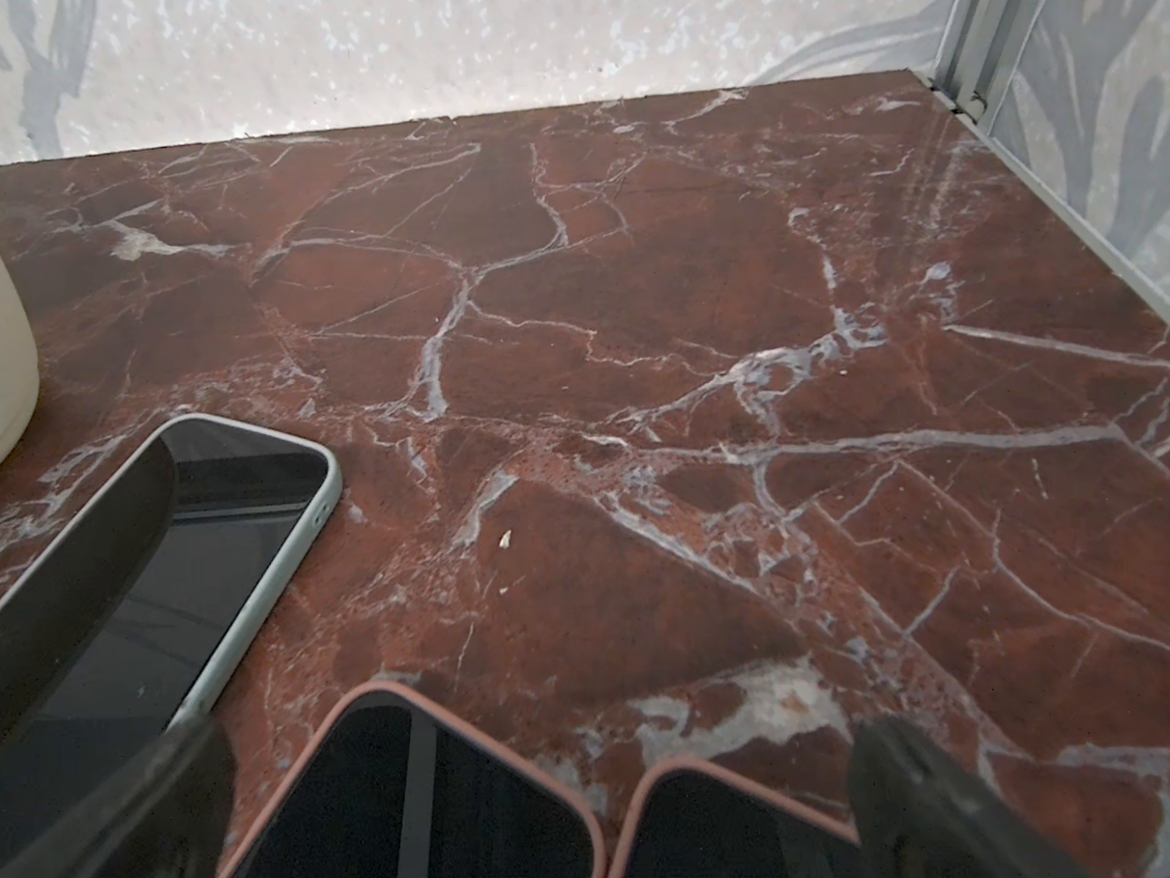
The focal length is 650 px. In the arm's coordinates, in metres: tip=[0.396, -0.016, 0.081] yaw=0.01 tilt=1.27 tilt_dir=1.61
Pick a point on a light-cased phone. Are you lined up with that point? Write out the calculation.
Light-cased phone: at (234, 546)
Going straight down, the gripper lands at: (572, 862)
Offset right in the image ~ -0.103 m
Offset up in the image ~ 0.077 m
Image right, in the arm's axes = (cos(yaw), sin(yaw)) = (cos(0.01), sin(0.01)) = (1.000, 0.010)
Image up, in the arm's axes = (-sin(yaw), cos(yaw)) = (-0.010, 1.000)
Move = offset right * image right + offset up * image up = -0.103 * (1.000, 0.010) + 0.077 * (-0.010, 1.000) = (-0.104, 0.076) m
New position = tip + move = (0.396, -0.016) + (-0.104, 0.076) = (0.292, 0.060) m
Distance to move = sqrt((-0.104)**2 + 0.076**2) = 0.129 m
Lined up (within 0.02 m)? 0.129 >= 0.02, so no
